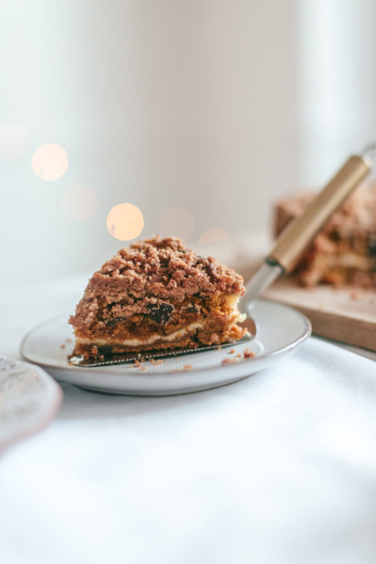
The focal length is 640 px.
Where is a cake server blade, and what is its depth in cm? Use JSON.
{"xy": [162, 353], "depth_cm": 42.0}
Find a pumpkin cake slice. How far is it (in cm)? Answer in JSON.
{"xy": [157, 302], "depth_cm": 42.2}
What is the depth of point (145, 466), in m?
0.329
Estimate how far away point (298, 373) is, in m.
0.407
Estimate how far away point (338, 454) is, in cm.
33.2
